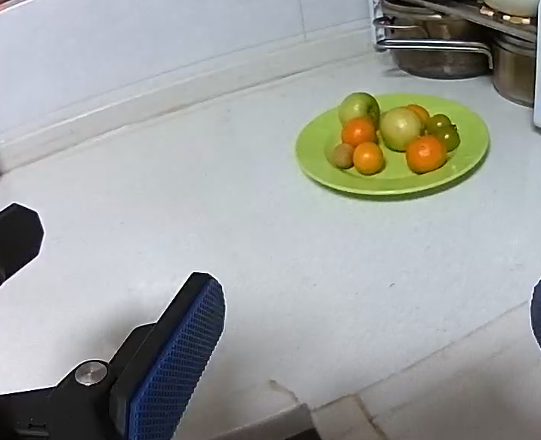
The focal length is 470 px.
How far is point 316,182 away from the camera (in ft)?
1.65

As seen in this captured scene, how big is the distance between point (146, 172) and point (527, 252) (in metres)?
0.46

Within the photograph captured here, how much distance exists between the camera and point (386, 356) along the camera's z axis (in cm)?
31.3

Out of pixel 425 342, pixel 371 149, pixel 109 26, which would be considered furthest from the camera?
pixel 109 26

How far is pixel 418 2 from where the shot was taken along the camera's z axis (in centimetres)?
58.2

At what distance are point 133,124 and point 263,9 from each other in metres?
0.28

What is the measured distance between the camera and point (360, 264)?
1.279ft

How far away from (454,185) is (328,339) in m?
0.21

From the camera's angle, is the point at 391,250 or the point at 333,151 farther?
the point at 333,151

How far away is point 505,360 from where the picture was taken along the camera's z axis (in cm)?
28.1

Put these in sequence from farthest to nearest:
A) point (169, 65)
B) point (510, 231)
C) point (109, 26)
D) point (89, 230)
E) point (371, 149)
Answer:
point (169, 65) > point (109, 26) > point (89, 230) > point (371, 149) > point (510, 231)

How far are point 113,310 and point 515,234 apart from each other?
0.37 meters

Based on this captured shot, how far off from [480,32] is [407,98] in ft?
0.52

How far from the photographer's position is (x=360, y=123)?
49.9cm

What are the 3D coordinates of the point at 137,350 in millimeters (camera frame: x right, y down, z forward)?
(-29, 28, 94)

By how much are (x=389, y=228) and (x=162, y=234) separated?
0.760 ft

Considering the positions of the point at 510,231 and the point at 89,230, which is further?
the point at 89,230

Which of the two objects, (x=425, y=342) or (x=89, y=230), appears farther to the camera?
(x=89, y=230)

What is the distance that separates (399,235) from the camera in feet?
1.34

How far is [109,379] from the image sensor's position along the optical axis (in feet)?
0.28

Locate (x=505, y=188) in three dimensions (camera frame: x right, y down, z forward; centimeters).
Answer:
(23.0, -2.7, 41.9)

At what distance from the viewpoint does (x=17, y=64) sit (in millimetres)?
639

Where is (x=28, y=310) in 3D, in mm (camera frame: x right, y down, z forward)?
(-253, 99, 430)
